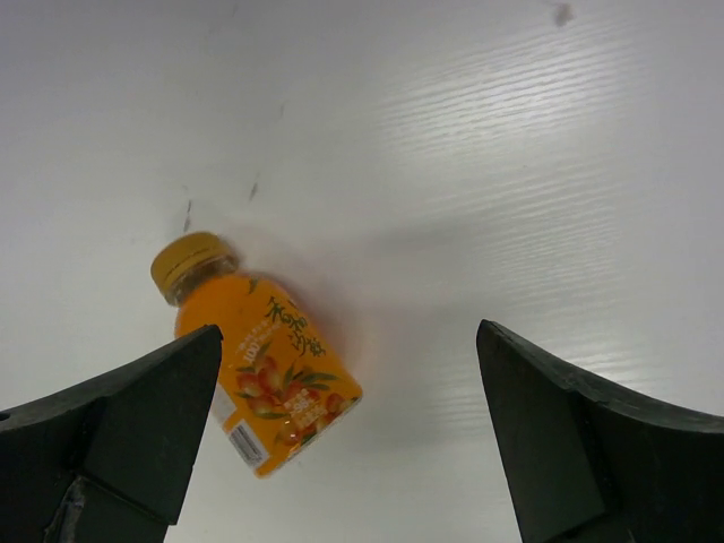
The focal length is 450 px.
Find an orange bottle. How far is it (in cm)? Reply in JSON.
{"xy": [285, 385], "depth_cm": 19.5}
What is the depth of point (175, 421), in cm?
11.4
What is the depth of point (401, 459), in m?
0.261
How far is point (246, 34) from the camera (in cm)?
22.7
